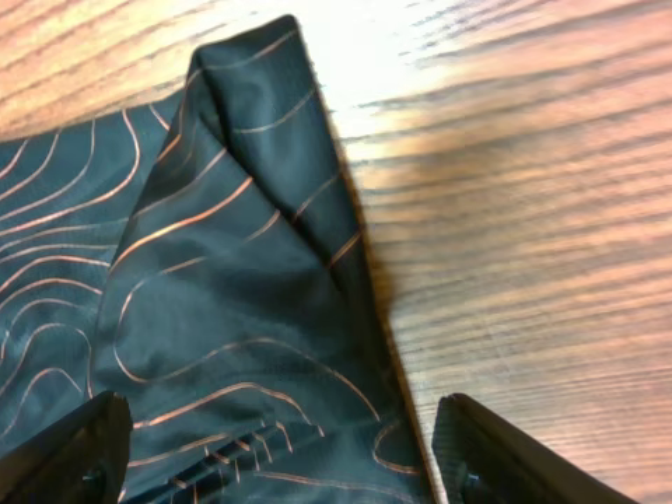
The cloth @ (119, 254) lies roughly 92 millimeters from the fingertips.
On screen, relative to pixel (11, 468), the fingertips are higher.
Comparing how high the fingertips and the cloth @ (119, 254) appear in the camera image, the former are lower.
